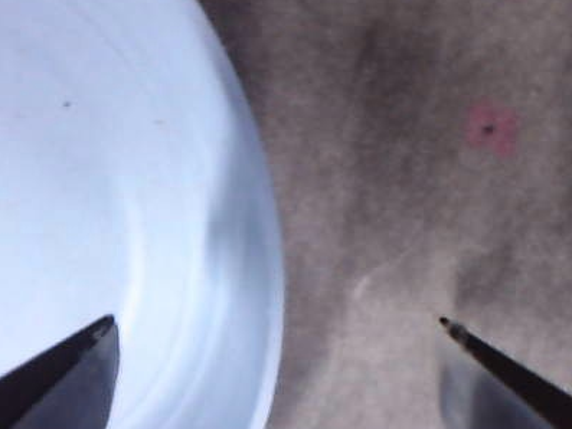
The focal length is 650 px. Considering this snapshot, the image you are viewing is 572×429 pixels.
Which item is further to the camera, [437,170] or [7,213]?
[7,213]

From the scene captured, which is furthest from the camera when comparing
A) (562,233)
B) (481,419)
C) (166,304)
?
(166,304)

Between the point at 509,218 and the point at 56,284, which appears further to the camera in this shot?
the point at 56,284

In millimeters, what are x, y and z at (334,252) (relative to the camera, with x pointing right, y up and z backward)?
(12, -9, -157)

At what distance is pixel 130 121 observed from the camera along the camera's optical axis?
0.531 feet

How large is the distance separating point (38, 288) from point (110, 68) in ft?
0.216

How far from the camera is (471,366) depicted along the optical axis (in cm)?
11.3

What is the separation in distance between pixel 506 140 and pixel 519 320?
1.63 inches

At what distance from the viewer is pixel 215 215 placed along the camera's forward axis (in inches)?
6.19

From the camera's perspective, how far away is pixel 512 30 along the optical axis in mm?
136

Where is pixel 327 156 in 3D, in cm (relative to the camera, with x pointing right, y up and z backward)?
(1.0, 1.4, -15.2)

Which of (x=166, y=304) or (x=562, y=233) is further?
(x=166, y=304)

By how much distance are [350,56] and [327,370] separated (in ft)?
0.254

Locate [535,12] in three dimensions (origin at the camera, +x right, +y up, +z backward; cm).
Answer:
(5.1, 4.2, -13.4)

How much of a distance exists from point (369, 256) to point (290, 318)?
0.087 ft

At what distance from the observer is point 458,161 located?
0.474 ft

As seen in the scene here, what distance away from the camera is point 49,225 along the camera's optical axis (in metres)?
0.175

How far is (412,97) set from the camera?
144mm

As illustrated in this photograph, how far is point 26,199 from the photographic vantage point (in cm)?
17.6

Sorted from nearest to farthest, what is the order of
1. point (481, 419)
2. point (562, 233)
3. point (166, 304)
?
point (481, 419) < point (562, 233) < point (166, 304)

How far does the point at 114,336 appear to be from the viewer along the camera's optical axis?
124 millimetres

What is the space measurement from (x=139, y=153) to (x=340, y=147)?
5.1cm
